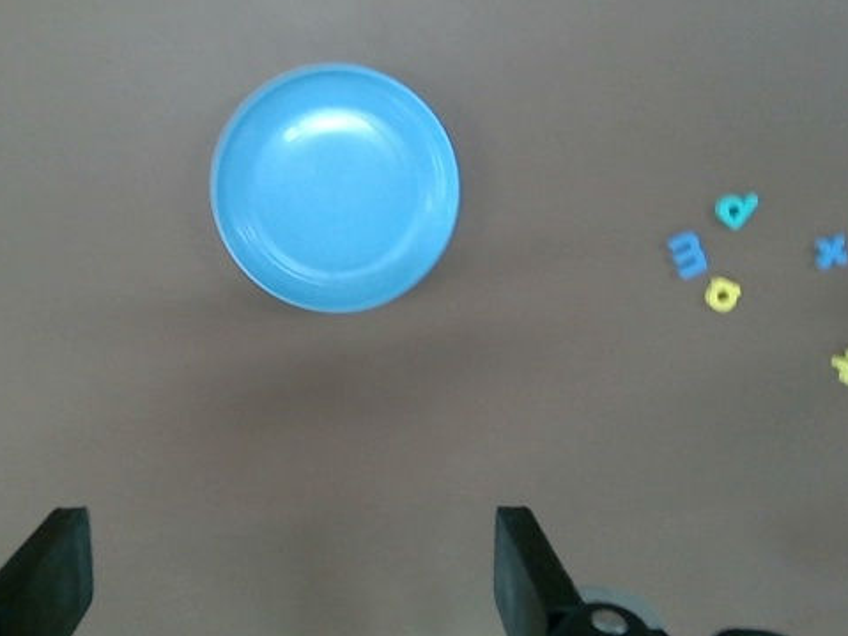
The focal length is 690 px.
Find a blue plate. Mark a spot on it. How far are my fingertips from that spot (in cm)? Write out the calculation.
Where the fingertips would meet: at (295, 522), depth ~ 16.4 cm
Blue plate: at (335, 188), depth ~ 56.7 cm
Ahead = object depth - fingertip depth = 56.7 - 16.4 = 40.3 cm
Right of the fingertips ~ 0.8 cm
Down from the fingertips ~ -12.4 cm
Distance = sqrt(ahead**2 + right**2 + down**2) = sqrt(40.3**2 + 0.8**2 + (-12.4)**2) = 42.2 cm
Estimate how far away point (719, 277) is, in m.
0.59
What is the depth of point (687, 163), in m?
0.57
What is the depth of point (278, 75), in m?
0.56
